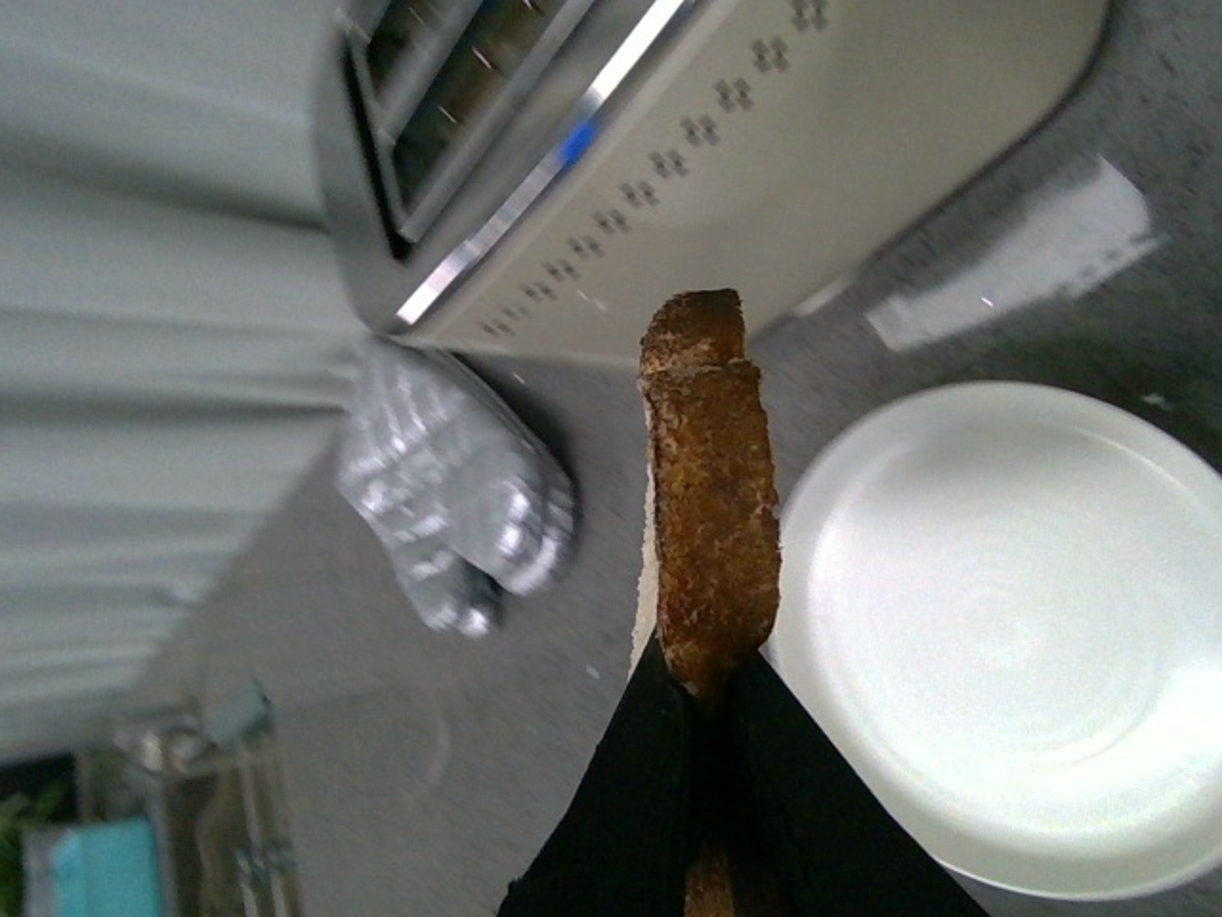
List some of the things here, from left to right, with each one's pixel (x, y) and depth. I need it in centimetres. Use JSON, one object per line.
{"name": "white curtain", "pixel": [178, 333], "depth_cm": 51.2}
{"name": "silver oven mitt", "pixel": [461, 497], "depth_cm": 49.9}
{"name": "silver toaster", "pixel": [535, 178], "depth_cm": 21.4}
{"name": "white plate", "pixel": [1001, 604], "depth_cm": 28.9}

